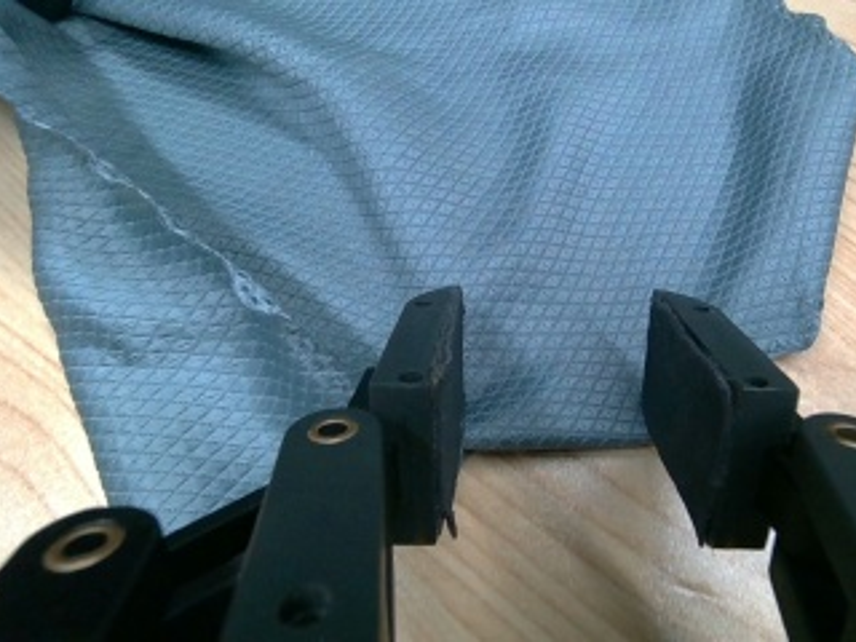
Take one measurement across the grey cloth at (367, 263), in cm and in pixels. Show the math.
Physical size ~ 16.3 cm
Edges: (36, 263), (827, 263)
Apparent size = 827 - 36 = 791 px
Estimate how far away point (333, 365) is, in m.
0.10
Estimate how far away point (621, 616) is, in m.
0.10
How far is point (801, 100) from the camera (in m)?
0.14
